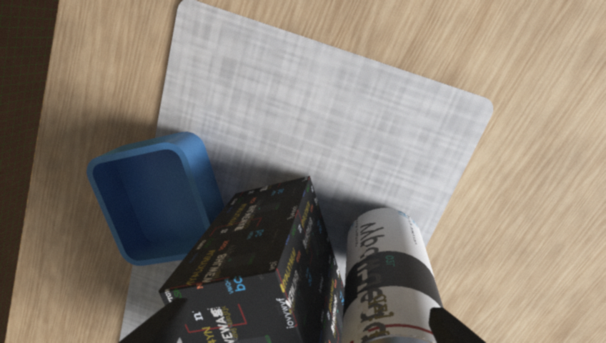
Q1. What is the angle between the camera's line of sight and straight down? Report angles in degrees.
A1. 21

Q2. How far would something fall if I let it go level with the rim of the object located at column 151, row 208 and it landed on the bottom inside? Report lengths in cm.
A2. 2.7

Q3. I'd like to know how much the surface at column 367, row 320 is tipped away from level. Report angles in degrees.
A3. 90

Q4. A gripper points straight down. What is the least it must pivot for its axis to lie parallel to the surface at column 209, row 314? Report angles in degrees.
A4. 90

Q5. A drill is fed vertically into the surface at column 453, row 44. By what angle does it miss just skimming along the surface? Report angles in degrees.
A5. 90

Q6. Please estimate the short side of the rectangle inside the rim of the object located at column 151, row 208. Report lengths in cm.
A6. 6.8

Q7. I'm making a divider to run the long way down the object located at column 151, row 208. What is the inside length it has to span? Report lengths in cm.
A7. 7.7

